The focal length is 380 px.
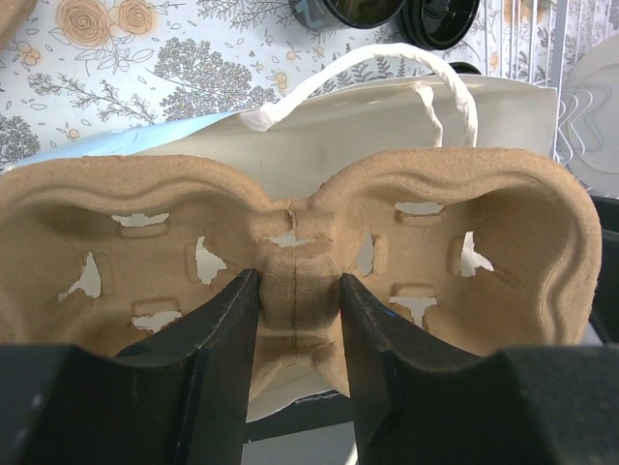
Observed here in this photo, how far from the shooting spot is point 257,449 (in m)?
0.518

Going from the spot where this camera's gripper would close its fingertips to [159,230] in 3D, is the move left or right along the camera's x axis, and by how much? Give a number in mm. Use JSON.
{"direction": "left", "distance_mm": 58}

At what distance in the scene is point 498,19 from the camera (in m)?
0.477

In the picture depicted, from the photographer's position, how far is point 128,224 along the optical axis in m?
0.155

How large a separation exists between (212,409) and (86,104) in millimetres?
343

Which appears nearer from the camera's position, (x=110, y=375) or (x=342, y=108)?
(x=110, y=375)

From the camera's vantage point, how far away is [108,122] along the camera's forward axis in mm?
341

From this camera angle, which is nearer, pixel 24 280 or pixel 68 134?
pixel 24 280

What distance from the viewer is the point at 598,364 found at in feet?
0.106

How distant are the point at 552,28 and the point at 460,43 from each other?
6.45 inches

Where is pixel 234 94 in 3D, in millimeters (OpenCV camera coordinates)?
(-67, -141, 377)

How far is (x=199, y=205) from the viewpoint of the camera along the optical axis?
149mm

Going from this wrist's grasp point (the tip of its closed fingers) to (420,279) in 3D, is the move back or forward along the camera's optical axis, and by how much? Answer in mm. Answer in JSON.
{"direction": "forward", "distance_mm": 24}

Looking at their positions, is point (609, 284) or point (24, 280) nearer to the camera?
point (24, 280)

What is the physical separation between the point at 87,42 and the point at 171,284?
0.267 metres

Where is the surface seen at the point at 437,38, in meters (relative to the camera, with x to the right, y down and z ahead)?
(0.147, -0.214, 0.408)

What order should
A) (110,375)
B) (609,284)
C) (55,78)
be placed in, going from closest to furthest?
(110,375) → (609,284) → (55,78)

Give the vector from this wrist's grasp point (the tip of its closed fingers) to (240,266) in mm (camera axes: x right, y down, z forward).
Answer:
(-24, -6, 5)

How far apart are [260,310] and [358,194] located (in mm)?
59

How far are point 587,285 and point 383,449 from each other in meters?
0.105

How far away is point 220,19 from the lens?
35.3cm

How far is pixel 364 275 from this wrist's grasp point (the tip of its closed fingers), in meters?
0.036

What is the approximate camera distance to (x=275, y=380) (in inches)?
6.19

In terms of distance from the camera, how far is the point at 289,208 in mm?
134

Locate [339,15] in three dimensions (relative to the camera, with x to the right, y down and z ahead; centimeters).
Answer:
(3.0, -17.4, 29.8)

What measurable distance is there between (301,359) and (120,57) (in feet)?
1.037

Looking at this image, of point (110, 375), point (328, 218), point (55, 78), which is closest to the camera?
point (110, 375)
